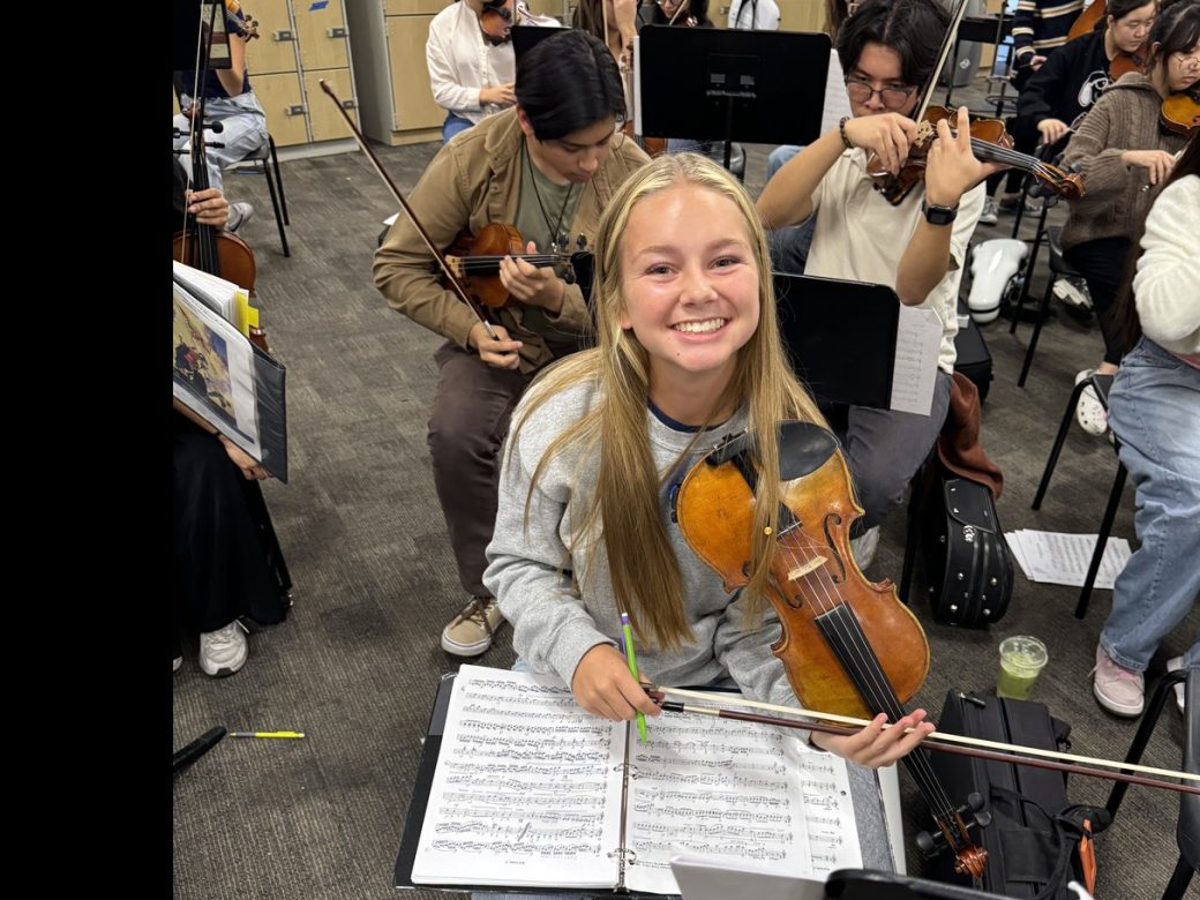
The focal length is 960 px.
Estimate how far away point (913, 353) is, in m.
1.914
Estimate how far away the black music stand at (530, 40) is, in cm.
241.0
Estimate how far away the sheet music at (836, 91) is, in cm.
234.8
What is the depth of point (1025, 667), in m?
2.176
